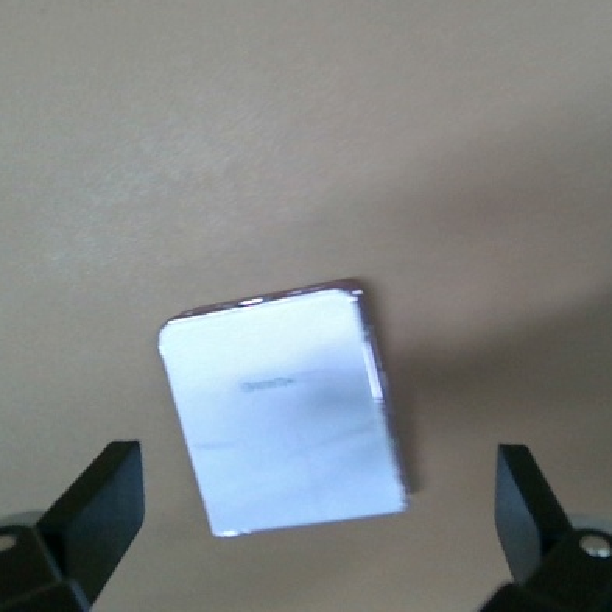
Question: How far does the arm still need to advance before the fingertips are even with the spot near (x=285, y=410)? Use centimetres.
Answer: Around 4.7 cm forward.

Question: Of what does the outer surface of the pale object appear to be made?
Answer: Shiny plastic or metal

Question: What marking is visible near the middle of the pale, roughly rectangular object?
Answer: There is a short line of small, grey, illegible lettering.

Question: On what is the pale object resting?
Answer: The pale object is resting on a plain, brownish-beige surface.

